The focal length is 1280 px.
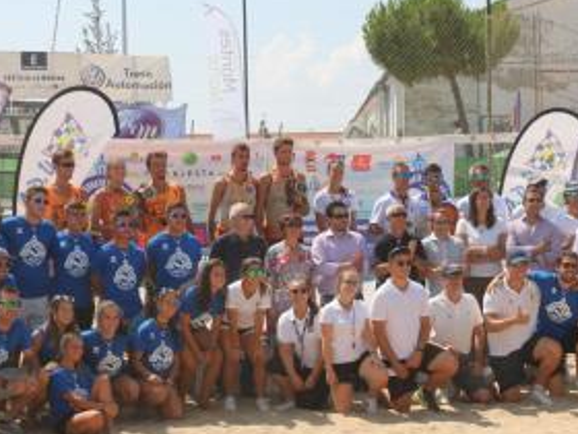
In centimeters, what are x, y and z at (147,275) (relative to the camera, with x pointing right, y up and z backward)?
(-93, -39, -849)

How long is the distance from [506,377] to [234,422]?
192 centimetres

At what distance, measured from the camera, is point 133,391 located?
26.2 ft

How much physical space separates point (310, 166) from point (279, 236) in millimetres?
3775

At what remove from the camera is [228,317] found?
8554 mm

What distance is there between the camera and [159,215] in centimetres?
915

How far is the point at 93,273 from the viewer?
8.39m

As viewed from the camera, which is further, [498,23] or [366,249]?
[498,23]

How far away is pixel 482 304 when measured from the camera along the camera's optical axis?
923 centimetres

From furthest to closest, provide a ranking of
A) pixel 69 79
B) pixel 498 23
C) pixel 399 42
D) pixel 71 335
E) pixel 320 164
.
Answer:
pixel 399 42
pixel 69 79
pixel 498 23
pixel 320 164
pixel 71 335

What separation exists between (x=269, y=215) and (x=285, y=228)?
0.58 meters

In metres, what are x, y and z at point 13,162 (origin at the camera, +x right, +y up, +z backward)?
(-5.67, 1.12, -26.77)

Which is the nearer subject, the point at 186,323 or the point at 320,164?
the point at 186,323

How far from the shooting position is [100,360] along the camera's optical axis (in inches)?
312

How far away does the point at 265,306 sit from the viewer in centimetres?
854

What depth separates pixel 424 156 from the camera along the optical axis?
43.8ft

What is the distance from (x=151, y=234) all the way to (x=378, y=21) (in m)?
29.5

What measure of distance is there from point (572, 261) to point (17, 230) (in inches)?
145

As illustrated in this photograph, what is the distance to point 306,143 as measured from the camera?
42.7 ft

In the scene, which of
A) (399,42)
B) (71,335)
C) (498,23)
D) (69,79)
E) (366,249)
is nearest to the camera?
(71,335)

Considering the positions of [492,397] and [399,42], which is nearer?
[492,397]

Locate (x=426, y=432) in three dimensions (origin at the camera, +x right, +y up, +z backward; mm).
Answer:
(824, -1295, -7628)

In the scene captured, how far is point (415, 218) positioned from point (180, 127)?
50.1ft
